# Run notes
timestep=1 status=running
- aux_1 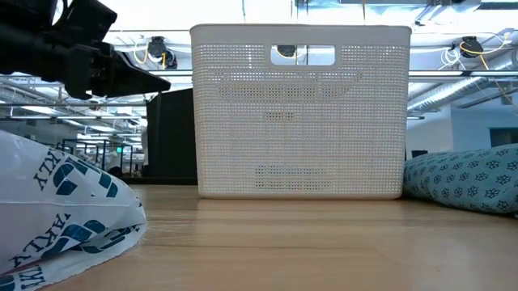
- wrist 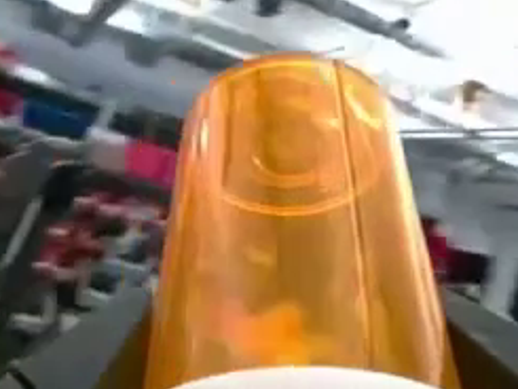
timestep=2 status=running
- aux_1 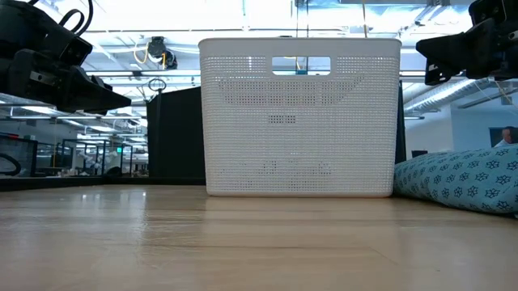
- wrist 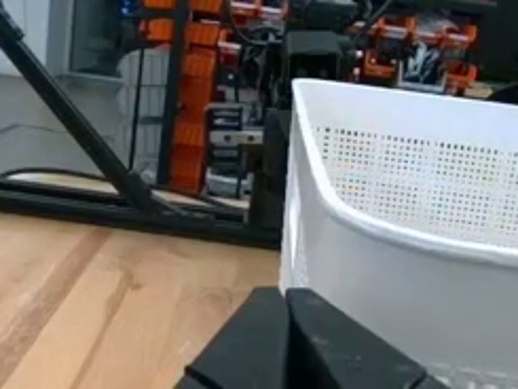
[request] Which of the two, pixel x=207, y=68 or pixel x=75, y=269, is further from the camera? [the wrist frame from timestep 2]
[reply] Pixel x=207, y=68.
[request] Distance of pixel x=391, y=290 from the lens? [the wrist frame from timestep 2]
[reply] 13 cm.
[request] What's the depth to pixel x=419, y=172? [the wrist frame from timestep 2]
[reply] 40 cm.
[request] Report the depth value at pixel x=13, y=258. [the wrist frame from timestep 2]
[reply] 64 cm.
